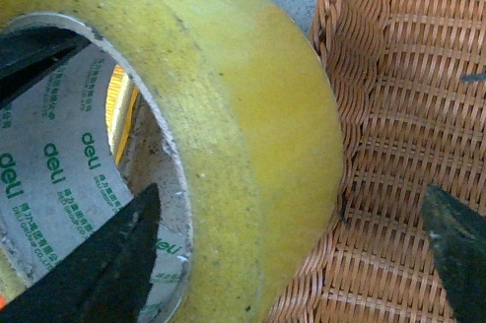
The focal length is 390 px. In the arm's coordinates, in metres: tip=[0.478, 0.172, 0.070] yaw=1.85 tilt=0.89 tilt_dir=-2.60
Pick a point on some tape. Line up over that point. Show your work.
Tape: at (232, 80)
Going straight down, the gripper lands at: (281, 193)
Error right in the image ≈ -0.002 m
Error up in the image ≈ 0.017 m
Image right, in the arm's axes = (cos(yaw), sin(yaw)) = (cos(1.85), sin(1.85)) = (-0.276, 0.961)
Image up, in the arm's axes = (-sin(yaw), cos(yaw)) = (-0.961, -0.276)
Move = error right × image right + error up × image up = -0.002 × (-0.276, 0.961) + 0.017 × (-0.961, -0.276) = (-0.016, -0.007) m
Goal = tip + move = (0.478, 0.172) + (-0.016, -0.007) = (0.462, 0.165) m
Distance to move = √((-0.016)² + (-0.007)²) = 0.017 m
Already lined up (within 0.02 m)? 0.017 < 0.02, so yes
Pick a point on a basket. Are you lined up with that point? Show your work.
Basket: at (448, 61)
Going straight down, the gripper lands at: (281, 193)
Error right in the image ≈ 0.074 m
Error up in the image ≈ 0.095 m
Image right, in the arm's axes = (cos(yaw), sin(yaw)) = (cos(1.85), sin(1.85)) = (-0.276, 0.961)
Image up, in the arm's axes = (-sin(yaw), cos(yaw)) = (-0.961, -0.276)
Move = error right × image right + error up × image up = 0.074 × (-0.276, 0.961) + 0.095 × (-0.961, -0.276) = (-0.112, 0.045) m
Goal = tip + move = (0.478, 0.172) + (-0.112, 0.045) = (0.366, 0.217) m
Distance to move = √((-0.112)² + 0.045²) = 0.121 m
Lined up (within 0.02 m)? 0.121 ≥ 0.02, so no
